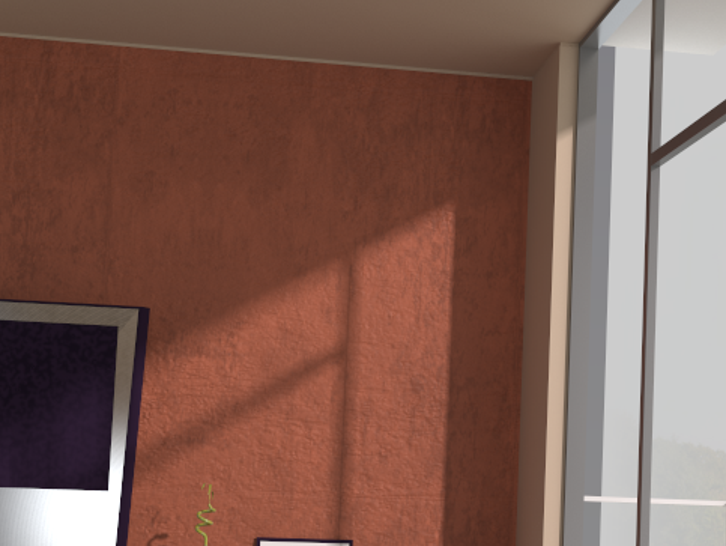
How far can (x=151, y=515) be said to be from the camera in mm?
6292

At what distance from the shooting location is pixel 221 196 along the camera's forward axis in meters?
6.53

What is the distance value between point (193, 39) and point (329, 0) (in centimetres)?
93

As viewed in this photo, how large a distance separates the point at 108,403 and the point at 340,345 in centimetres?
117

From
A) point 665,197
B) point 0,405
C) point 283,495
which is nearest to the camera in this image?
point 0,405

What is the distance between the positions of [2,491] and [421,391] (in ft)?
6.57

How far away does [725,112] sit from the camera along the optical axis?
4335 millimetres

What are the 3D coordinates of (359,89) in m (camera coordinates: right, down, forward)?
(-0.01, -0.90, 6.67)

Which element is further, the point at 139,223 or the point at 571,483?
the point at 139,223

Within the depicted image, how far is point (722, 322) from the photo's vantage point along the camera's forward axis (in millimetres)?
22942

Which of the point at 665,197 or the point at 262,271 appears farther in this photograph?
the point at 665,197

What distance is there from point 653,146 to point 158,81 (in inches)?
102

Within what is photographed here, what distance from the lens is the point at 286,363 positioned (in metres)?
6.45

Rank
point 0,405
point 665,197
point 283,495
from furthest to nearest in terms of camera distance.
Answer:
1. point 665,197
2. point 283,495
3. point 0,405

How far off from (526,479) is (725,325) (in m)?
17.5

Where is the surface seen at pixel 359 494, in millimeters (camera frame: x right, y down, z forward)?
(-15, 1068, 6395)

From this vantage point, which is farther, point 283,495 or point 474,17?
point 283,495

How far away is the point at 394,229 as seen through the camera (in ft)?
21.6

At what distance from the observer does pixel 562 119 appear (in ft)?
20.2

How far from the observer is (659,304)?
2364cm

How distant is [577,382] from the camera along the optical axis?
5956 millimetres

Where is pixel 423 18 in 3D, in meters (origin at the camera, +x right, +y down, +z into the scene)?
(0.27, -1.12, 5.99)

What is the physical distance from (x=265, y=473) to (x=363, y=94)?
1917 millimetres
